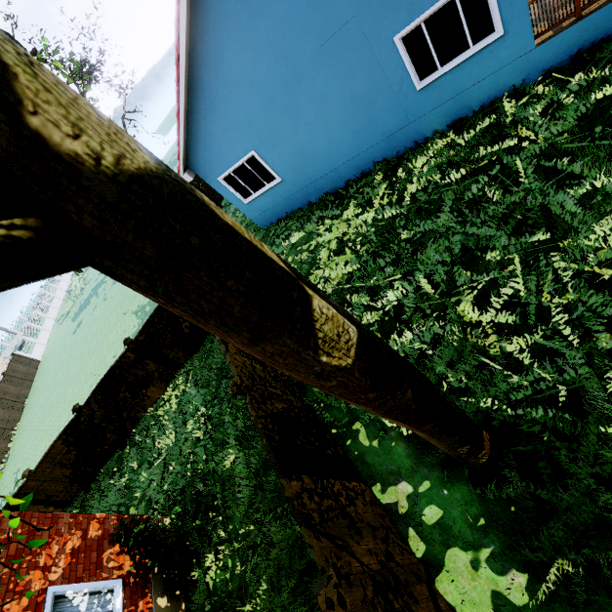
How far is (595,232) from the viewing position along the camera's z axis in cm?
552

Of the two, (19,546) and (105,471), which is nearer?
(19,546)

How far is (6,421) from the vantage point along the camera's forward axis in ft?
88.1

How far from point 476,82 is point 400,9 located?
2620 mm

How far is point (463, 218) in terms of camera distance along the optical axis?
24.8 ft

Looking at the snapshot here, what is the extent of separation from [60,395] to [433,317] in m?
27.0

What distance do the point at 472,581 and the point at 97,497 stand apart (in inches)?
532

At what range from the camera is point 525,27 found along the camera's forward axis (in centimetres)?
690

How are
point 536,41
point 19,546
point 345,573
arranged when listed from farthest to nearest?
1. point 536,41
2. point 19,546
3. point 345,573

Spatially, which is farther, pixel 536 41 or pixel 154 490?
pixel 154 490

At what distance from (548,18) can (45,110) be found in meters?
10.3

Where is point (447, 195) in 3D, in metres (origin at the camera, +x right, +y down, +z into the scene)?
(3.52, -2.74, 7.72)

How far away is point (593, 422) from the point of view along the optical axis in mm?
4507

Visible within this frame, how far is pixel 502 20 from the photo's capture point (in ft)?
22.4

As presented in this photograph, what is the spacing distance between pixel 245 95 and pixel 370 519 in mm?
10561

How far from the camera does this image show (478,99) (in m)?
8.23

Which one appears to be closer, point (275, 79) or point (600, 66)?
point (600, 66)

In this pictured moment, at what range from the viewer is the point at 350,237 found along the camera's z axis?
32.1 ft

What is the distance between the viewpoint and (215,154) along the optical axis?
35.2ft

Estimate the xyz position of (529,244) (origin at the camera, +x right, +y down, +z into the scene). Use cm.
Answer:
(443, -122, 614)

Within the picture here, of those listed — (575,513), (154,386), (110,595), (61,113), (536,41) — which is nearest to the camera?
(61,113)

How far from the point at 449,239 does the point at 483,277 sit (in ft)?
4.64

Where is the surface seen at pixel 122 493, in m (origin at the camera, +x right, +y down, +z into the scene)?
(-6.62, 6.76, 11.34)
